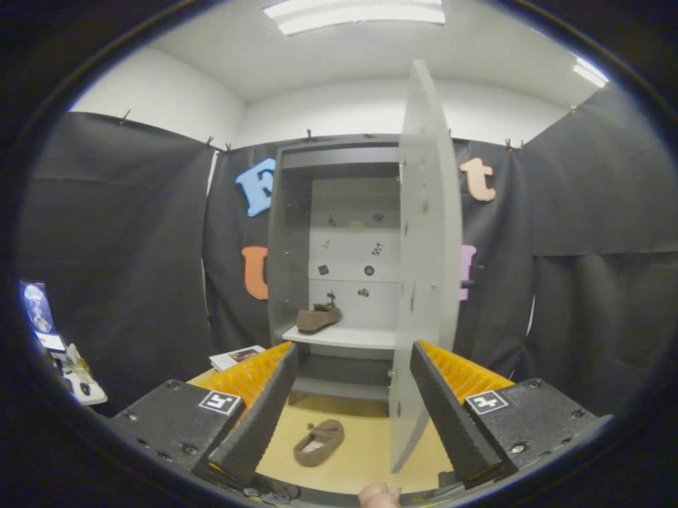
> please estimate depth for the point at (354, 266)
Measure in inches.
That's 32.1 in.
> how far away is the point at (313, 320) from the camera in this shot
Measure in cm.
61.3 cm, roughly.
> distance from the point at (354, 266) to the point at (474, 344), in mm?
796 mm or so.
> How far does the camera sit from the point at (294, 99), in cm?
149.7 cm.
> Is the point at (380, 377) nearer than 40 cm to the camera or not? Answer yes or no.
no
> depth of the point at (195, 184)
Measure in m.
Roughly 1.115 m from the viewpoint.
